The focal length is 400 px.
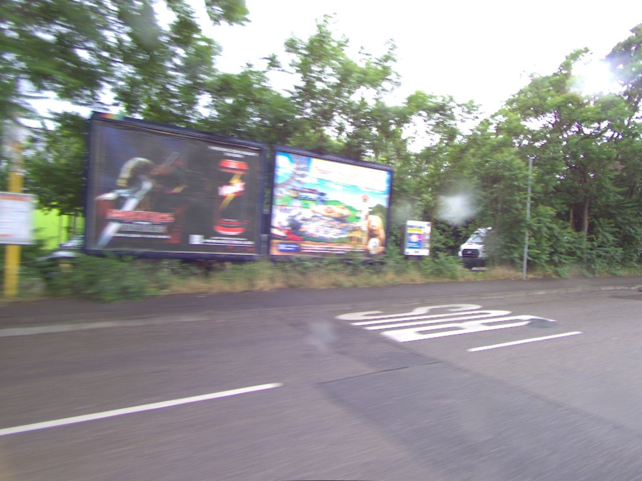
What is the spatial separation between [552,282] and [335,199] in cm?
779

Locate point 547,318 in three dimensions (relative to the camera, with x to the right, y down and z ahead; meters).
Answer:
(4.48, 1.48, 7.71)

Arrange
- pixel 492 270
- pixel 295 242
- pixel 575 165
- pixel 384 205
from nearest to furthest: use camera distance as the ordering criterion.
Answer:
pixel 295 242 < pixel 384 205 < pixel 492 270 < pixel 575 165

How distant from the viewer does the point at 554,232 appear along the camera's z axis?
14.9 meters

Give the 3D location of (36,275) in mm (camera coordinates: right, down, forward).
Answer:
(-5502, 656, 7779)

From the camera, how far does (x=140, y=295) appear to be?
793 centimetres

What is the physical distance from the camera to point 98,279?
7.60 metres

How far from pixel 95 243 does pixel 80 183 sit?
7.01ft

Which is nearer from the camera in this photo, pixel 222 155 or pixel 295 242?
pixel 222 155

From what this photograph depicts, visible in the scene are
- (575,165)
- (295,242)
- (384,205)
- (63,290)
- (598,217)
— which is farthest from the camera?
(598,217)

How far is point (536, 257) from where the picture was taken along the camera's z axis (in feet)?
47.9

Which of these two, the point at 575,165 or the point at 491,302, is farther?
the point at 575,165

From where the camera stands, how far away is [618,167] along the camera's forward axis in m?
17.5

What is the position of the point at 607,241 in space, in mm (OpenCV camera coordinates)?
(12854, 40, 17401)

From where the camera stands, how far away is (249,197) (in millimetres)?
9720

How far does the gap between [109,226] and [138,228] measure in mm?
545

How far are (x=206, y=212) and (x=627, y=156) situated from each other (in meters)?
16.9

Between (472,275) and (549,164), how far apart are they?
4.79 meters

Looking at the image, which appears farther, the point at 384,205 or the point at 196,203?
the point at 384,205

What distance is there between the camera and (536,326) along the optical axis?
276 inches

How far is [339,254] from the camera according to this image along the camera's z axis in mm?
10683

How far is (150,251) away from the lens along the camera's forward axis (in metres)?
8.67

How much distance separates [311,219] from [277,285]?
201 centimetres
